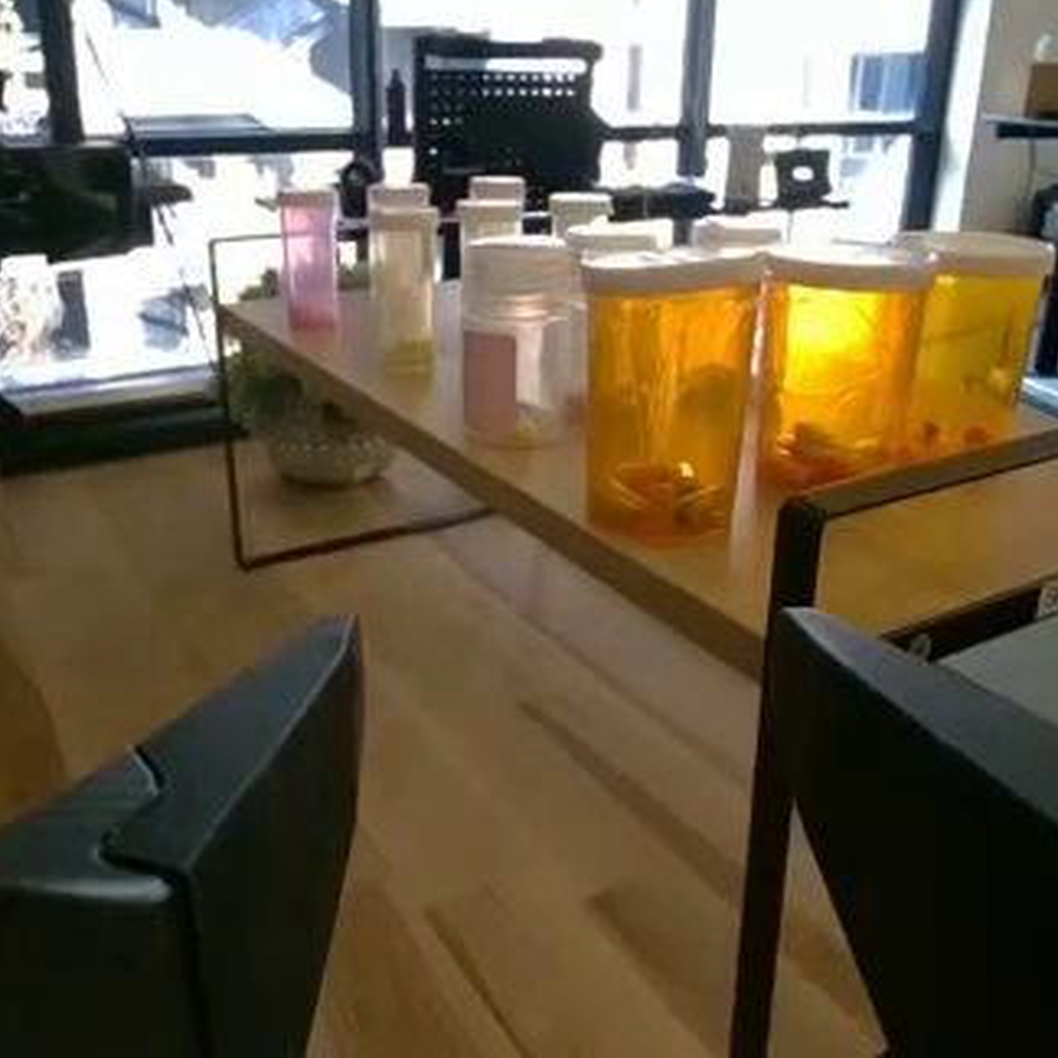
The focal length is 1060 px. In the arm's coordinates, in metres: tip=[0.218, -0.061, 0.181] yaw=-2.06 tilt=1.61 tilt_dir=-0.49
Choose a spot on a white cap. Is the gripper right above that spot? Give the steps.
White cap: at (981, 256)
Where the gripper would land: below the picture
Offset right in the picture ~ 0.123 m
Offset up in the picture ~ 0.191 m
Picture right, in the arm's axes = (cos(yaw), sin(yaw)) = (cos(-2.06), sin(-2.06)) = (-0.470, -0.883)
Picture up, in the arm's axes = (-sin(yaw), cos(yaw)) = (0.883, -0.470)
Move = offset right * picture right + offset up * picture up = 0.123 * (-0.470, -0.883) + 0.191 * (0.883, -0.470) = (0.111, -0.198) m
Target = tip + move = (0.218, -0.061) + (0.111, -0.198) = (0.329, -0.259) m
Length of the move = sqrt(0.111**2 + (-0.198)**2) = 0.227 m
Lined up (within 0.02 m)? 0.227 >= 0.02, so no
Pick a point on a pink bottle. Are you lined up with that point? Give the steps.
Pink bottle: at (308, 207)
Where the gripper would land: below the picture
Offset right in the picture ~ -0.096 m
Offset up in the picture ~ 0.417 m
Picture right, in the arm's axes = (cos(yaw), sin(yaw)) = (cos(-2.06), sin(-2.06)) = (-0.470, -0.883)
Picture up, in the arm's axes = (-sin(yaw), cos(yaw)) = (0.883, -0.470)
Move = offset right * picture right + offset up * picture up = -0.096 * (-0.470, -0.883) + 0.417 * (0.883, -0.470) = (0.413, -0.111) m
Target = tip + move = (0.218, -0.061) + (0.413, -0.111) = (0.631, -0.172) m
Length of the move = sqrt(0.413**2 + (-0.111)**2) = 0.428 m
Lined up (within 0.02 m)? 0.428 >= 0.02, so no
